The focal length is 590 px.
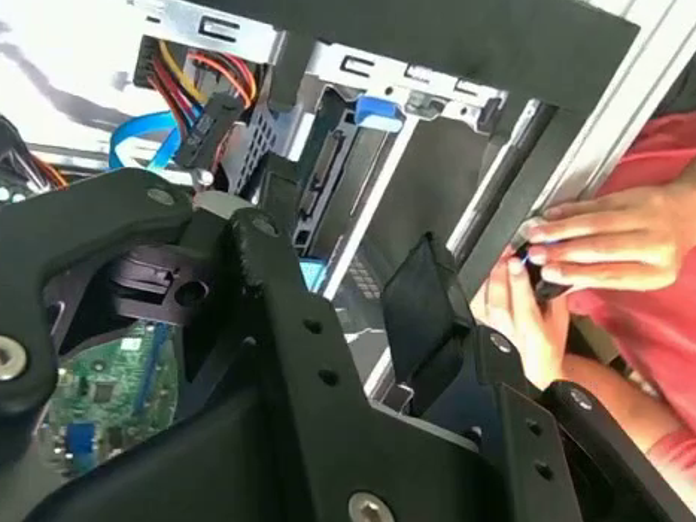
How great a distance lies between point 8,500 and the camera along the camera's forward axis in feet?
0.193

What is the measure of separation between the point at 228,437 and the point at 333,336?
2.3 centimetres

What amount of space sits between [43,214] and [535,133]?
0.197 metres

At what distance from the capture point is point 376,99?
214 mm

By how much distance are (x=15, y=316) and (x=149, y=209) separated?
0.039 meters

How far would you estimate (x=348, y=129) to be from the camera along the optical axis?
22.2cm

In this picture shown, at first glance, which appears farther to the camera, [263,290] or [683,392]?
[683,392]

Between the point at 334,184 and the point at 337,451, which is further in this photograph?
the point at 334,184

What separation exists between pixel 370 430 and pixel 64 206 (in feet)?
0.187

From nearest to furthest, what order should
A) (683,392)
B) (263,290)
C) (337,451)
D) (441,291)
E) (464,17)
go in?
1. (337,451)
2. (263,290)
3. (441,291)
4. (464,17)
5. (683,392)

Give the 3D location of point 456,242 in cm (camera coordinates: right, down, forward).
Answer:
(4.7, -0.8, 26.4)

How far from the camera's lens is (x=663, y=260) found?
502 mm

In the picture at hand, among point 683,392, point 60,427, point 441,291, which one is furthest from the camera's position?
point 683,392

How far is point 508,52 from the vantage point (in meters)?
0.204

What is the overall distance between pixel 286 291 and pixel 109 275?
32 millimetres

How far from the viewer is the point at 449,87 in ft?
0.687

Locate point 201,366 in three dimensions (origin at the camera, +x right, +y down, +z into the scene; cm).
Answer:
(-2.7, 1.9, 10.8)

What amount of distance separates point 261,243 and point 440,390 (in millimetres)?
46

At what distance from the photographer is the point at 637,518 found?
0.098m

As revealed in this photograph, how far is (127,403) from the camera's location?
0.468 metres

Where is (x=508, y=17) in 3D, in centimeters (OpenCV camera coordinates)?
(5.2, -8.0, 19.6)

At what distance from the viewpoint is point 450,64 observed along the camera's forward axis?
19.8 centimetres

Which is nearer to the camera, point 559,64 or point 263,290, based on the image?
point 263,290
